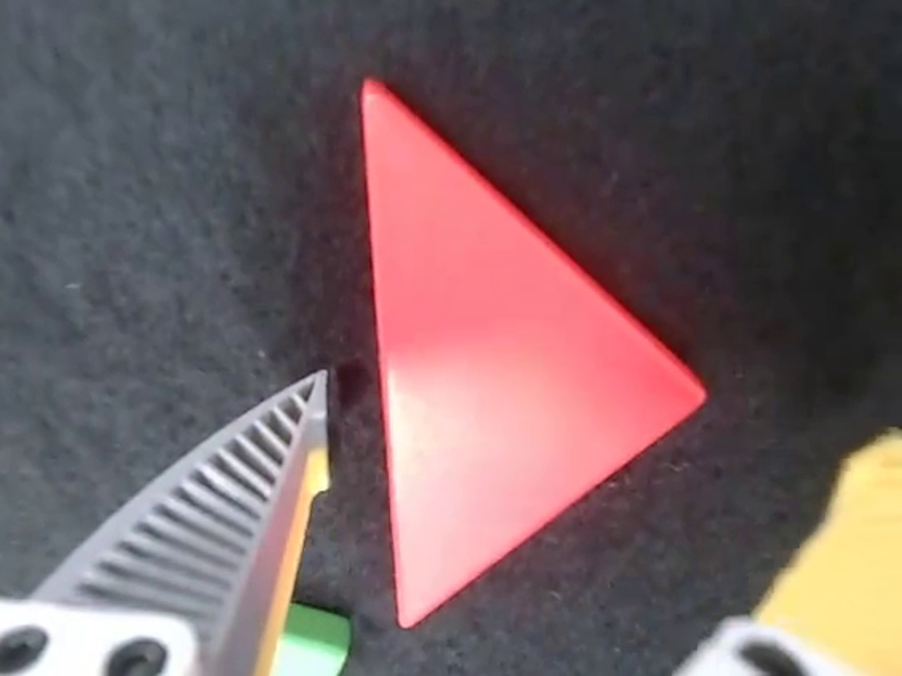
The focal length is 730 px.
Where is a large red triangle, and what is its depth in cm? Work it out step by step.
Position in the image: (526, 387)
Endpoints: (379, 353), (650, 334)
Apparent size = √((650 - 379)² + (353 - 334)²) = 272 px
Real size ≈ 4.1 cm
Distance = focal length · real size / apparent size = 730 · 4.1 / 272 = 11.0 cm
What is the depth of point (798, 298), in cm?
10.6
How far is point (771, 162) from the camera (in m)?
0.098
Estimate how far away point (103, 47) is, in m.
0.097
